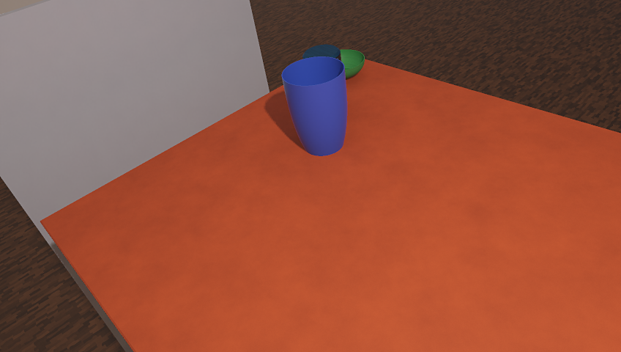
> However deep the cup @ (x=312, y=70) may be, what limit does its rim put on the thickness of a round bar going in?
roughly 95 millimetres
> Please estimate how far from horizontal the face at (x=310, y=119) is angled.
roughly 87 degrees
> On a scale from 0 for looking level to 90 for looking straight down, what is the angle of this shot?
roughly 38 degrees
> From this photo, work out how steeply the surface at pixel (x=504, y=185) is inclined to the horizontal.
roughly 0 degrees
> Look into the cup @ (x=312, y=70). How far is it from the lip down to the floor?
roughly 135 millimetres
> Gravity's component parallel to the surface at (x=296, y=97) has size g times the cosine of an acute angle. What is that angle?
roughly 1 degree
